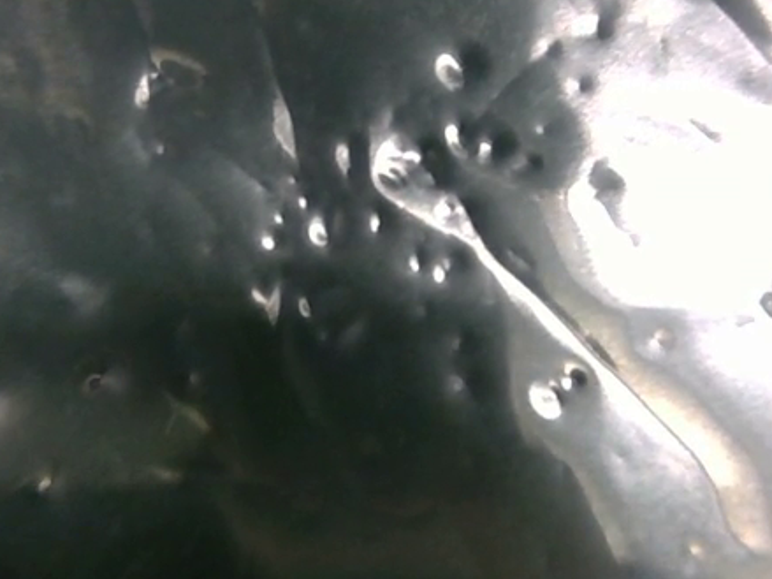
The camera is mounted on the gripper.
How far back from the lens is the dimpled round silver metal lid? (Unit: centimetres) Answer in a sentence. Measured from the camera, the dimpled round silver metal lid is 5.5 centimeters away.
